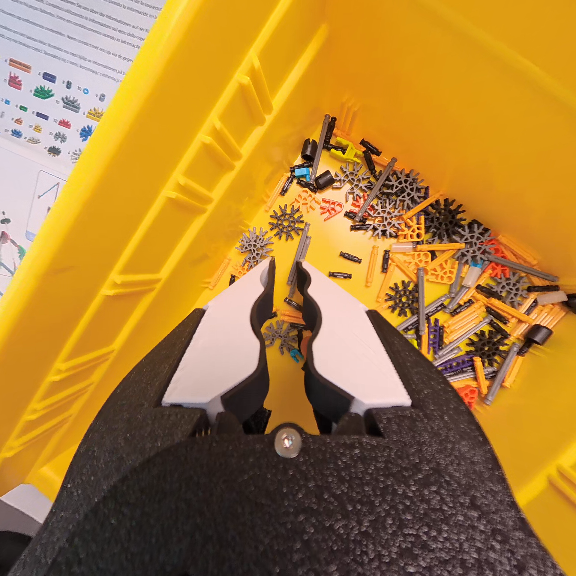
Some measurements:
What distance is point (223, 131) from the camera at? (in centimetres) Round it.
It's roughly 9 cm from the lens.
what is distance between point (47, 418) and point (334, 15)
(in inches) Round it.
Approximately 9 in.
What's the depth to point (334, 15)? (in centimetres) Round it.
9 cm.
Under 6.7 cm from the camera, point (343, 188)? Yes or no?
No
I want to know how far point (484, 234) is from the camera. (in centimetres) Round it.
That's 14 cm.
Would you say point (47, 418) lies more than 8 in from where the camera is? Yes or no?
No
